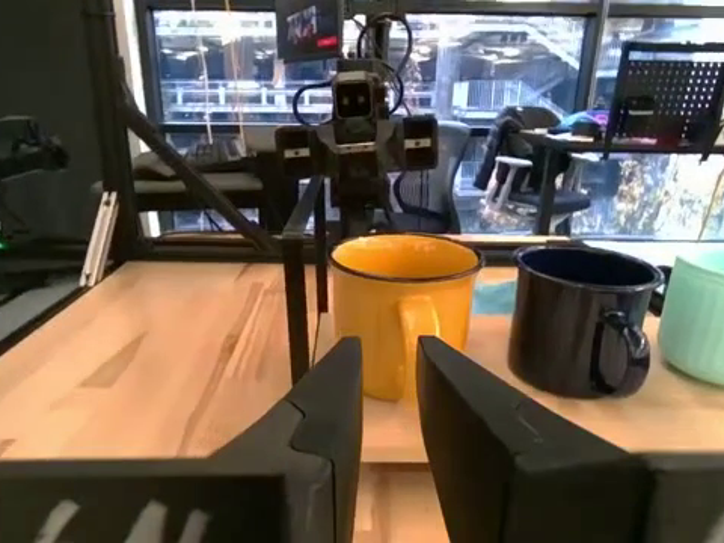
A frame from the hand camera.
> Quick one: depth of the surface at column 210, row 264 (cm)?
74.2 cm
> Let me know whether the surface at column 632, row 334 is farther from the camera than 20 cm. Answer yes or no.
yes
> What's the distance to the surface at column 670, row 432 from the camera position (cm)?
32.2 cm
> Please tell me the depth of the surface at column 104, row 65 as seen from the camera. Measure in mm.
657 mm
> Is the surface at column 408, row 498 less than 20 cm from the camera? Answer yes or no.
no
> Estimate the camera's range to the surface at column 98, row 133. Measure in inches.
27.0 in
